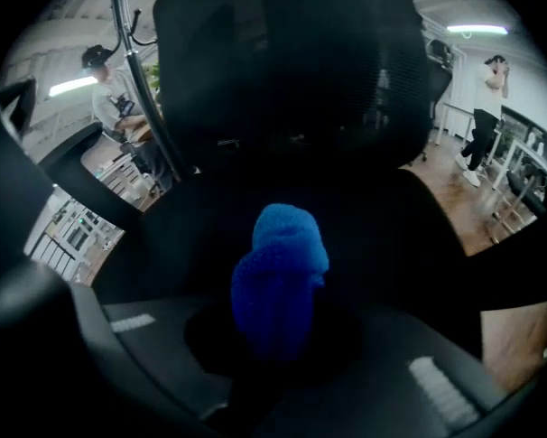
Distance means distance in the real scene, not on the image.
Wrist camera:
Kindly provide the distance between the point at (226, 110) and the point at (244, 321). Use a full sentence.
Between the point at (226, 110) and the point at (244, 321), the distance is 25.7 centimetres.
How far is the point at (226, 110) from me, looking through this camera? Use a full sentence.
The depth of the point at (226, 110) is 17.3 centimetres.
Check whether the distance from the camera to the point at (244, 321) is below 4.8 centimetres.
No.
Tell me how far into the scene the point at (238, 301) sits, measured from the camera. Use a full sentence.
Along the camera's viewing axis, the point at (238, 301) is 6.8 centimetres out.
